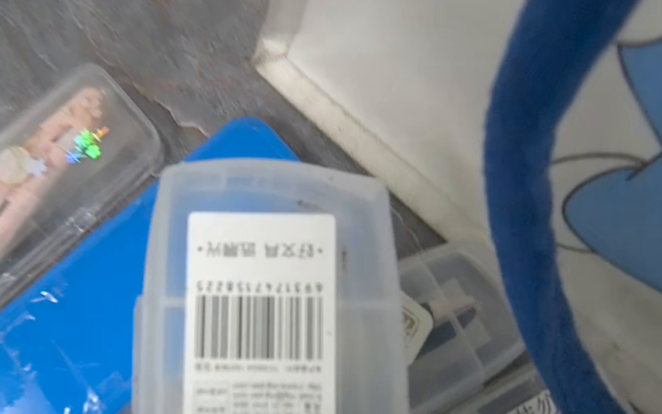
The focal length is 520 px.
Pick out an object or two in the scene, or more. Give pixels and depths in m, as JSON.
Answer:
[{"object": "translucent compass set case", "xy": [268, 392], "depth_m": 0.071}]

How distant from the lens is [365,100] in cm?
20.1

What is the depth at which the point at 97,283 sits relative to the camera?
16.5 cm

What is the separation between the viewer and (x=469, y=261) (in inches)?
7.65

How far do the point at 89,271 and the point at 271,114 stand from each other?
0.09 meters

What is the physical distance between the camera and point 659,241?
0.540 feet

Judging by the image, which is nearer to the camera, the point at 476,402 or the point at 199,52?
the point at 476,402

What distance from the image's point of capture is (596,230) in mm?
175

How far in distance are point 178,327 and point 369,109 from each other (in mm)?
143

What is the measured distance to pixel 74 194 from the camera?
0.607 feet

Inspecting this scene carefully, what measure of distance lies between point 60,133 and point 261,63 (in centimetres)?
8.5

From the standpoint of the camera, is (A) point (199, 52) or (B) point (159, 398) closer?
(B) point (159, 398)

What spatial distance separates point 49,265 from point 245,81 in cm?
10.4

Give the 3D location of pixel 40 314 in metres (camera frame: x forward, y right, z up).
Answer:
(0.160, -0.096, -0.033)

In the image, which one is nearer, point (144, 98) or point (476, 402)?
point (476, 402)

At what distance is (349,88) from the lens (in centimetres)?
20.2

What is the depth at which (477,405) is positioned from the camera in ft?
0.56

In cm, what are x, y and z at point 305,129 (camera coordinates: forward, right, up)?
(21.5, -1.2, 2.9)
